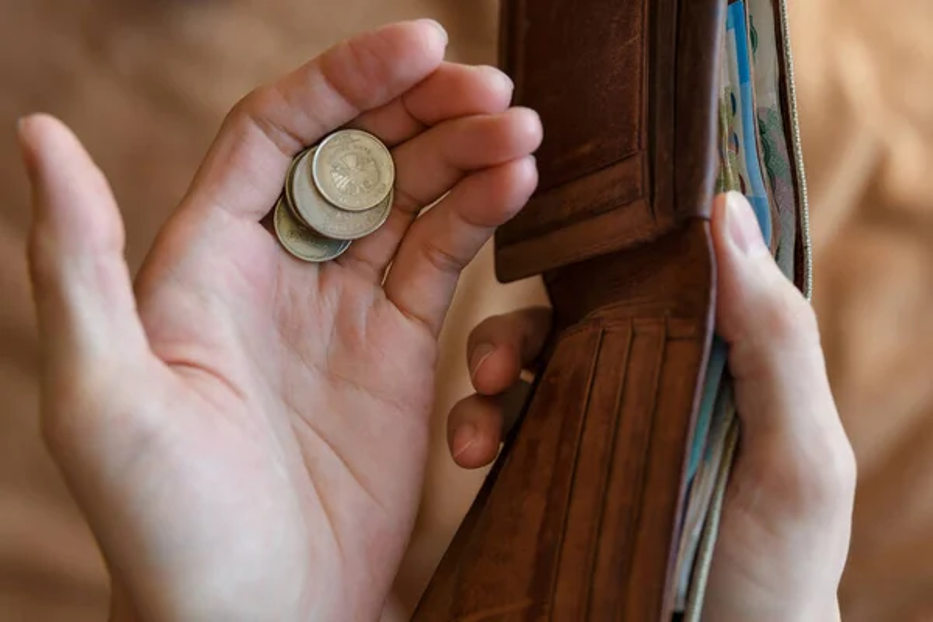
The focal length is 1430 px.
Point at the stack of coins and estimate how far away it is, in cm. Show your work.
Pixel: (335, 195)
Endpoints: (290, 252), (378, 139)
Span in the image = √((378 − 290)² + (252 − 139)²) = 143 px
Actual span ≈ 3.2 cm
Distance = focal length × actual span ÷ span in the image = 1430 × 3.2 ÷ 143 = 32.0 cm
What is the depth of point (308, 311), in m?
0.320
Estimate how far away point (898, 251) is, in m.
0.418
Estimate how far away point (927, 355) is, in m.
0.406
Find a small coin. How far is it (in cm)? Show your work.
Pixel: (328, 212)
Endpoints: (288, 182), (373, 230)
Span in the image = √((373 − 288)² + (230 − 182)²) = 98 px
Actual span ≈ 2.2 cm
Distance = focal length × actual span ÷ span in the image = 1430 × 2.2 ÷ 98 = 32.1 cm
